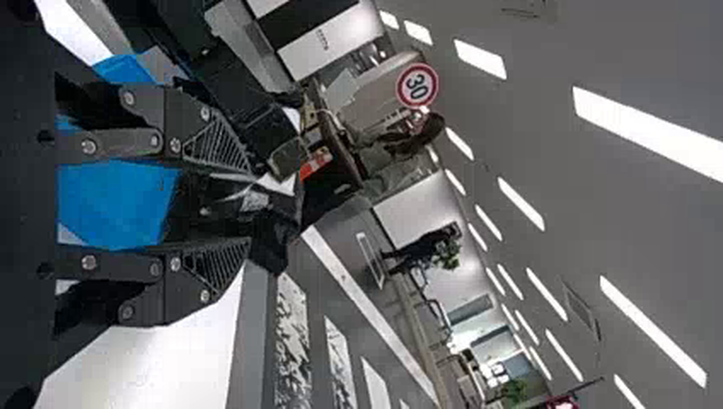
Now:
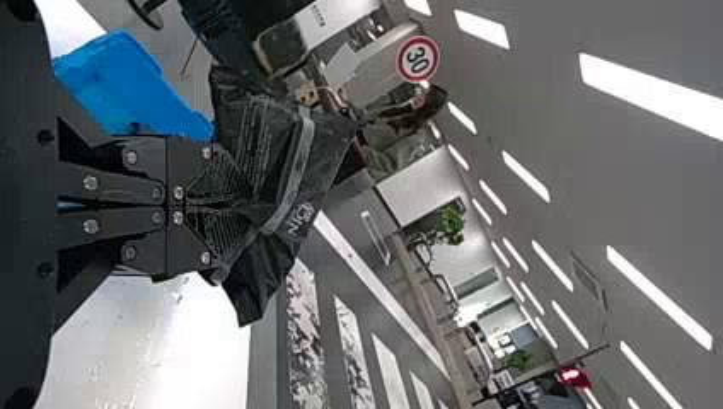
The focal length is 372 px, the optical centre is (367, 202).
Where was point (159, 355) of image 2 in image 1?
[140, 372]
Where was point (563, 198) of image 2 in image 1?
[558, 226]
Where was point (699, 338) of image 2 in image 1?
[693, 374]
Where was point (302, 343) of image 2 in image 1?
[290, 365]
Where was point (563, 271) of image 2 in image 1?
[557, 301]
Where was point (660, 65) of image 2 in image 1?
[650, 102]
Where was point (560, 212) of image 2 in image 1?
[555, 240]
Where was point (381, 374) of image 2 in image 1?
[369, 399]
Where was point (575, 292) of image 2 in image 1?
[569, 322]
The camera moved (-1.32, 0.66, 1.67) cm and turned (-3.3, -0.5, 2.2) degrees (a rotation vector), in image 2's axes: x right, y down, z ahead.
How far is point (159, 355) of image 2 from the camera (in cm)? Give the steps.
In image 1: (140, 372)
Lens distortion: small
Corrected for the turn = (140, 372) rotated by (3.3, 0.5, -2.2) degrees = (156, 354)
Shift in x = 156 - 159 = -3 px, too small to triangulate
Depth ≈ 40.7 cm
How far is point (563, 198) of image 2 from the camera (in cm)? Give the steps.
In image 1: (558, 226)
Lens distortion: small
Corrected for the turn = (558, 226) rotated by (3.3, 0.5, -2.2) degrees = (562, 197)
Shift in x = 562 - 563 = -1 px, too small to triangulate
Depth ≈ 474.1 cm
